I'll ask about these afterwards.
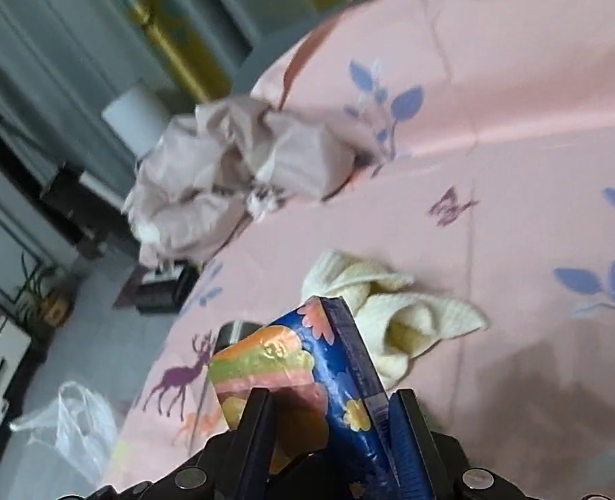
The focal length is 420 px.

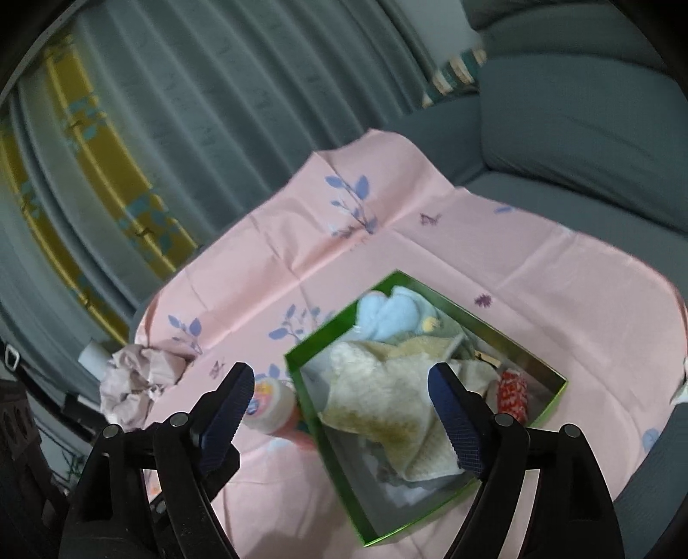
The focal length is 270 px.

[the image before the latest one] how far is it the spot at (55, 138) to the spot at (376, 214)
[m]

approx. 1.474 m

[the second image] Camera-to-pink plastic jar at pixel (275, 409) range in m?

approx. 0.243 m

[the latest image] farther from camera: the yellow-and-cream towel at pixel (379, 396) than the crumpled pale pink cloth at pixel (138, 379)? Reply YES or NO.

NO

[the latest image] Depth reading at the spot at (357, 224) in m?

approx. 0.621 m

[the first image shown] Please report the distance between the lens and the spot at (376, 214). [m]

approx. 0.470 m

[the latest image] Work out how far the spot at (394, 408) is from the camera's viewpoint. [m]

approx. 0.203 m

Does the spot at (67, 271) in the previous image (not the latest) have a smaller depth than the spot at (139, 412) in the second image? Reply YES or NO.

NO

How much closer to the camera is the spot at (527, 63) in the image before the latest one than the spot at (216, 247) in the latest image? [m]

0.238 m

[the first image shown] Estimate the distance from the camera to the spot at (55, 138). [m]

approx. 1.393 m

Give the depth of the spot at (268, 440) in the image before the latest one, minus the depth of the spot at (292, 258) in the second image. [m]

-0.554 m

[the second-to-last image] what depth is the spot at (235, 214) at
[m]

approx. 0.586 m

